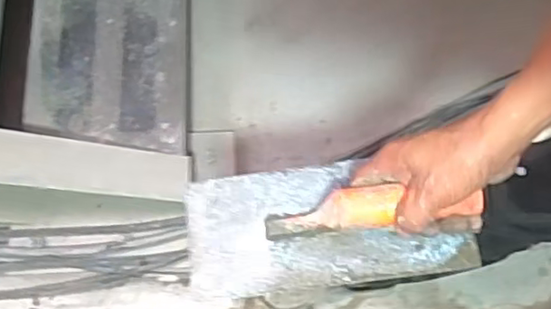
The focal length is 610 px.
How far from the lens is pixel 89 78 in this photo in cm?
106.9

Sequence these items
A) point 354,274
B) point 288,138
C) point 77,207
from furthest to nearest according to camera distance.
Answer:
point 288,138
point 77,207
point 354,274

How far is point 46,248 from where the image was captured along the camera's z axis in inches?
42.08

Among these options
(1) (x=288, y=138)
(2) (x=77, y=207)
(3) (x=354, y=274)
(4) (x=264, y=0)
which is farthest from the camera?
(4) (x=264, y=0)

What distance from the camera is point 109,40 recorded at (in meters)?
1.093

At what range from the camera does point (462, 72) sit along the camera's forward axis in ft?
4.586

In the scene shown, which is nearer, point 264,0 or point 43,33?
point 43,33

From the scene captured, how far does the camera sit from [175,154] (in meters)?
1.022

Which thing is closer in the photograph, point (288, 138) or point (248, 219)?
point (248, 219)

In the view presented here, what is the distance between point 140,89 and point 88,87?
9.2 centimetres

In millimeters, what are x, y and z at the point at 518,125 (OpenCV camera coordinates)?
(173, -21, 431)

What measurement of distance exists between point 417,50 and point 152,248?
0.762 metres

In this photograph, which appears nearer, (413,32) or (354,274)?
(354,274)

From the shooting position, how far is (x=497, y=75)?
1.389 meters

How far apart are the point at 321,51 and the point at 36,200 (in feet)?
2.239

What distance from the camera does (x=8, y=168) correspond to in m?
0.856

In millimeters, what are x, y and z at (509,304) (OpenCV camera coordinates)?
(430, 274, 1116)

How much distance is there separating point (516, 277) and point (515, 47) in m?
0.559

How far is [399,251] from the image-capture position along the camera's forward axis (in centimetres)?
52.8

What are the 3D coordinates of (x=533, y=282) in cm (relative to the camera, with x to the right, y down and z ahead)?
(48.0, 23.8, 113.2)

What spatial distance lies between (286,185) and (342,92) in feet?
2.747

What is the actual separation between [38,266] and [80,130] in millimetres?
250

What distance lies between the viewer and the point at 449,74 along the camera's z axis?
1404 mm
